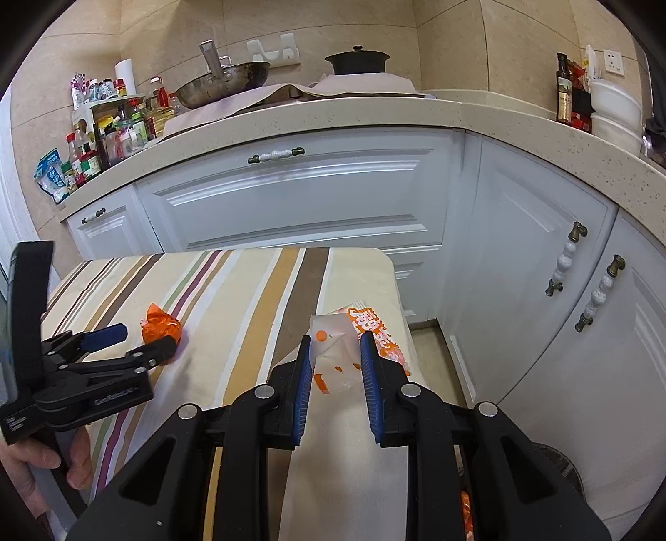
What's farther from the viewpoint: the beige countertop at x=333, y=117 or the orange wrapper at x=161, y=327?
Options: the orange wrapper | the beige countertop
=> the beige countertop
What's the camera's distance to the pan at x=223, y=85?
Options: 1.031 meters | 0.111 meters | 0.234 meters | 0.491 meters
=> 0.491 meters
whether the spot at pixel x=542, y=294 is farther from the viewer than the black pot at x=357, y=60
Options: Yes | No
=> No
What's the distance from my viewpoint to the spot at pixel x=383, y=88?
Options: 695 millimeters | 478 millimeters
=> 478 millimeters
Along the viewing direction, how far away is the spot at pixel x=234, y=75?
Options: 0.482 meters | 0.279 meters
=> 0.482 meters
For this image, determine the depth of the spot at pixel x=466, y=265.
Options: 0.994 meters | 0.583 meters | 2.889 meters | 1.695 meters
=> 0.583 meters
